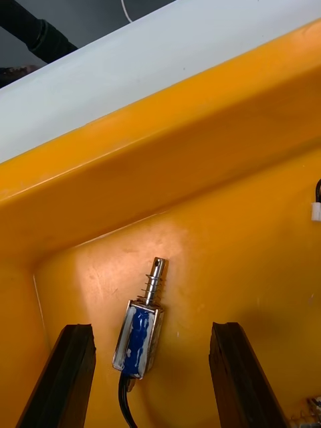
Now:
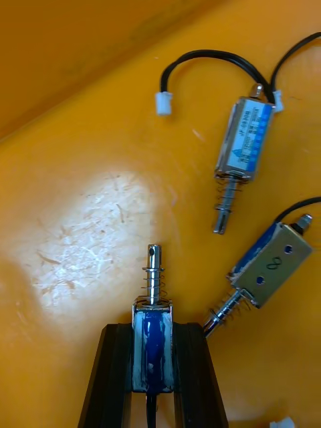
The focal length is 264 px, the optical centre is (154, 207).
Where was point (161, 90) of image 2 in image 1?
[316, 200]
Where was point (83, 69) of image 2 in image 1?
[244, 169]
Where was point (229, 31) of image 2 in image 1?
out of view
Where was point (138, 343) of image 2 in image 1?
moved
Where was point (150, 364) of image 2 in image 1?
moved
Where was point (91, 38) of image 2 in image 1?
[264, 151]
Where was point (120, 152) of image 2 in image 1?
[264, 243]
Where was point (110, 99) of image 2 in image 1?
[259, 195]
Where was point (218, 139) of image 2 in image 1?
out of view
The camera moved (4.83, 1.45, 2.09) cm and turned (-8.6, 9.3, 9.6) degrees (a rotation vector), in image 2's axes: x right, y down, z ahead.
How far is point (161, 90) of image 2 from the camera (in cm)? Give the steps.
Same point in image 1: (316, 200)
Lens distortion: small
Corrected for the turn = (316, 200) rotated by (8.6, -9.3, -9.6) degrees = (258, 140)
Shift in x = 258 - 161 = 97 px
Pixels from centre = 258 - 154 = 104 px
Depth = (focal length * move right - pixels from centre * move ahead) / shift = (264 * 4.83 - 104 * 2.09) / 97 = (1275.12 - 217.36) / 97 = 1057.76 / 97 = 10.9 cm
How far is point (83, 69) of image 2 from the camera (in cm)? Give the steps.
Same point in image 1: (244, 169)
Lens distortion: small
Corrected for the turn = (244, 169) rotated by (8.6, -9.3, -9.6) degrees = (190, 119)
Shift in x = 190 - 83 = 107 px
Pixels from centre = 190 - 154 = 36 px
Depth = (focal length * move right - pixels from centre * move ahead) / shift = (264 * 4.83 - 36 * 2.09) / 107 = (1275.12 - 75.24) / 107 = 1199.88 / 107 = 11.2 cm
